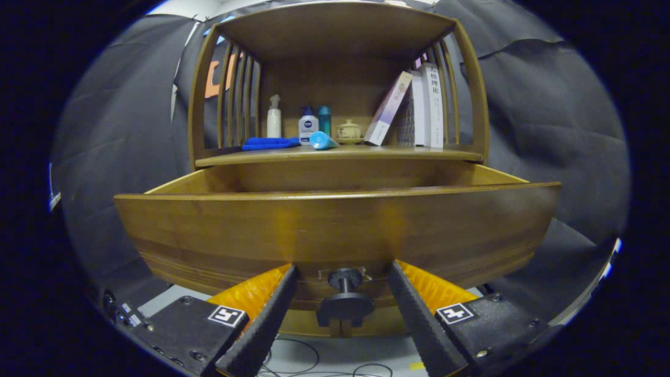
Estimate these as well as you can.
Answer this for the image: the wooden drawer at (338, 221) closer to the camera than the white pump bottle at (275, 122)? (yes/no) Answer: yes
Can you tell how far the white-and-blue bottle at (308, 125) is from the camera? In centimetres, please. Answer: 55.9 cm
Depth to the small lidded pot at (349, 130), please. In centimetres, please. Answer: 53.1 cm
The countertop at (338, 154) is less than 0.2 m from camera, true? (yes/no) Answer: no
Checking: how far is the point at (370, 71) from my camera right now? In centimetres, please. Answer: 54.2 cm
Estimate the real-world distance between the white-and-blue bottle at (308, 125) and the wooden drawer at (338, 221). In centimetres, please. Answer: 49.8 cm
